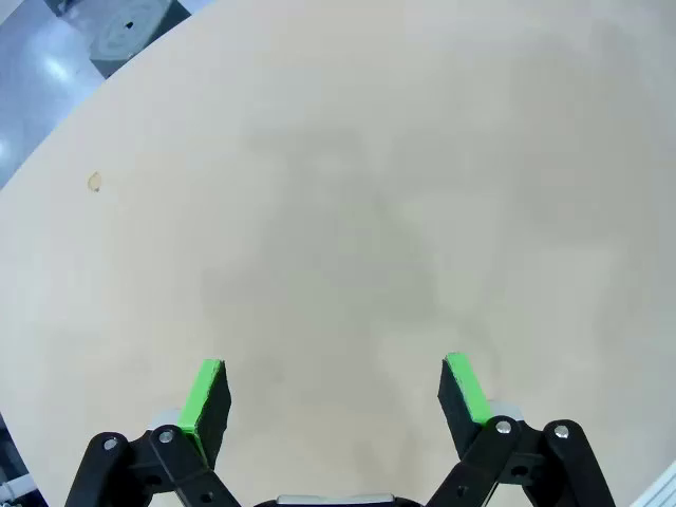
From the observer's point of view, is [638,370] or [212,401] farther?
[638,370]

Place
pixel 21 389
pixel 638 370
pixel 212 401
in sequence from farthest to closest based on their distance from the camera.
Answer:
pixel 21 389, pixel 638 370, pixel 212 401

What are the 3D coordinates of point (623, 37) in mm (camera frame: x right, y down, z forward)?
(283, -219, 254)

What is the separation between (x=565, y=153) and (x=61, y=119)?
1.856 m

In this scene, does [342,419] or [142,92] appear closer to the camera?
[342,419]

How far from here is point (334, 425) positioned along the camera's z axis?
9.55 inches

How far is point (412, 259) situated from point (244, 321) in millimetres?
122

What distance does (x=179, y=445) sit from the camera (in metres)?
0.087

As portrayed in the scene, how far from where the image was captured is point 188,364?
0.845 ft

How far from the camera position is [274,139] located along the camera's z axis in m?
0.272

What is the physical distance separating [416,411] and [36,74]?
229.3 centimetres

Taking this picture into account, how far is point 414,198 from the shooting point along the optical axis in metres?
0.256

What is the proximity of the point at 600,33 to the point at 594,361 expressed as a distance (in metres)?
0.299

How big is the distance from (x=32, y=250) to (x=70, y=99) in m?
1.570

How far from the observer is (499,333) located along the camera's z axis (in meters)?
0.239

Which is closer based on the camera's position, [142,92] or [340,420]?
[340,420]

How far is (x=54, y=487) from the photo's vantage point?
0.257m

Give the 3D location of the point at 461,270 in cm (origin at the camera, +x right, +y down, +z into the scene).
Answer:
(8.2, 0.7, 24.7)

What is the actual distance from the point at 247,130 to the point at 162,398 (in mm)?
214

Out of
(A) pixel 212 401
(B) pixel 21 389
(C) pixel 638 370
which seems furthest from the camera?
(B) pixel 21 389

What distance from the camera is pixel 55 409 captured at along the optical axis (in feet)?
0.870

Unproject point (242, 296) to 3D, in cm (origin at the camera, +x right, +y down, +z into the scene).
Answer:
(-6.6, 2.5, 26.0)

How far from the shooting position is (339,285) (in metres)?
0.254
